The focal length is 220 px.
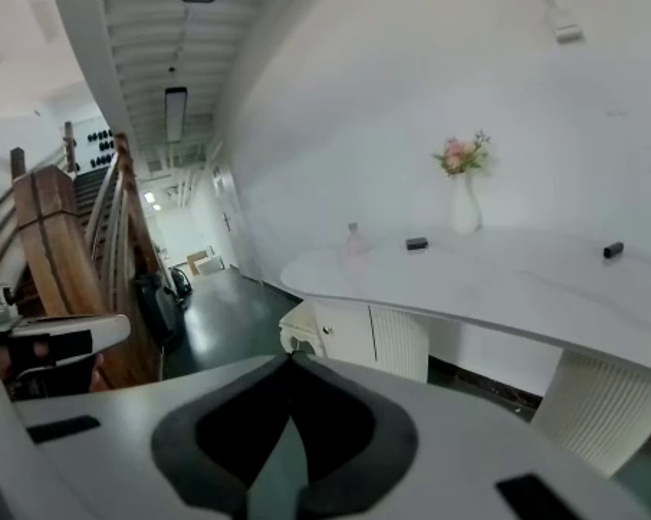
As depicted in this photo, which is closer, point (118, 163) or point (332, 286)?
point (332, 286)

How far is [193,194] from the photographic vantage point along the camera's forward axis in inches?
147.52

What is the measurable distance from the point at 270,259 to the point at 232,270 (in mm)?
2241

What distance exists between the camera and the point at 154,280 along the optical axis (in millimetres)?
1574

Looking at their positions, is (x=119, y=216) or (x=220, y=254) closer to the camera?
(x=119, y=216)

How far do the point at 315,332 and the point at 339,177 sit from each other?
80.9 cm

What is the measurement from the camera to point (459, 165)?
0.594m

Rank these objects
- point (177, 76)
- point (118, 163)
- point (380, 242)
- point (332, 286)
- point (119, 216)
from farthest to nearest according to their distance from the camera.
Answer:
point (118, 163) → point (177, 76) → point (119, 216) → point (380, 242) → point (332, 286)

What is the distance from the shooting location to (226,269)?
14.034 ft

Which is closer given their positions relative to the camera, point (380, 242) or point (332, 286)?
point (332, 286)

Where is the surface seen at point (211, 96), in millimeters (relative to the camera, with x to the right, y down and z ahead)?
(-1305, -1956, 1965)

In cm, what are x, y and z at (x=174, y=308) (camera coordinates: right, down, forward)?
(-153.4, 52.1, 189.6)

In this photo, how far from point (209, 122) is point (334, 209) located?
270.1 centimetres

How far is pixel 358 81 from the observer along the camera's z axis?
0.812 meters

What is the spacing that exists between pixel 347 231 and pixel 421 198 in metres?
0.505

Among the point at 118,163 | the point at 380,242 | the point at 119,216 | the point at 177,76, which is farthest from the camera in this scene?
the point at 118,163

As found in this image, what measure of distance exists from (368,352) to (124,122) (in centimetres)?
301.5

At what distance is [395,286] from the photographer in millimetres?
476

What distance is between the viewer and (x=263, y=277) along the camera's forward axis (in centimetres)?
276.1

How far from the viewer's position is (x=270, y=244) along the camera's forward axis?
2204mm

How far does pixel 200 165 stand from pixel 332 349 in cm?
409.4

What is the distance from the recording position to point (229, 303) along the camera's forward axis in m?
2.534

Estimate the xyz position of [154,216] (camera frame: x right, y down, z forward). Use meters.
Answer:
(-3.293, -0.829, 3.381)
